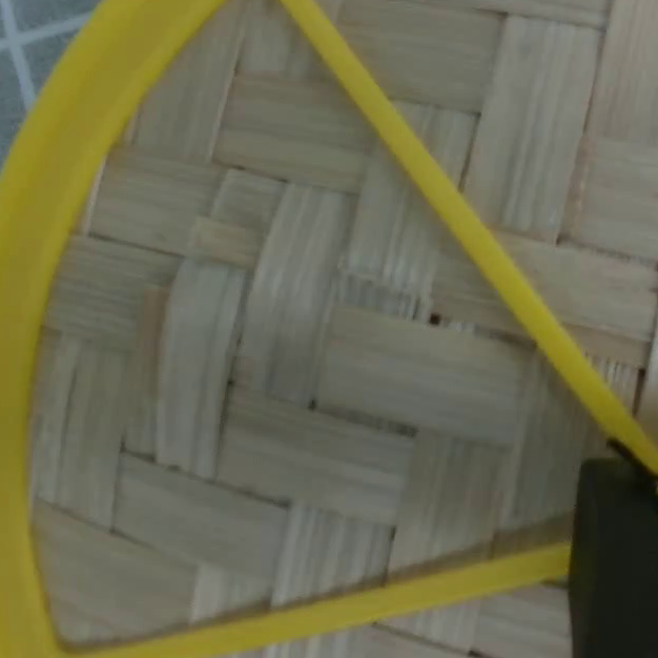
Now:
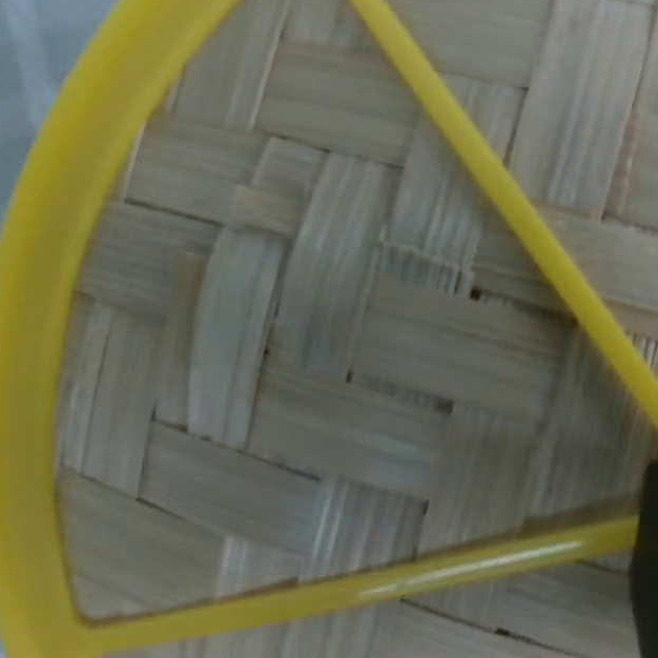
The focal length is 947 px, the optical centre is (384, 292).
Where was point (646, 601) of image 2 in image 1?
on the gripper
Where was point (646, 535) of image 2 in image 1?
on the gripper
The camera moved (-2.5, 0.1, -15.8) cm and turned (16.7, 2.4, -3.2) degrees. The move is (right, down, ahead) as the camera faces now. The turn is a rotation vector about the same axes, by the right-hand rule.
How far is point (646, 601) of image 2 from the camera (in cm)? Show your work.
Same point in image 1: it moves with the camera, so can't triangulate
Depth ≈ 11.1 cm
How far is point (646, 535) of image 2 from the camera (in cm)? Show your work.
Same point in image 1: it moves with the camera, so can't triangulate
Depth ≈ 11.3 cm
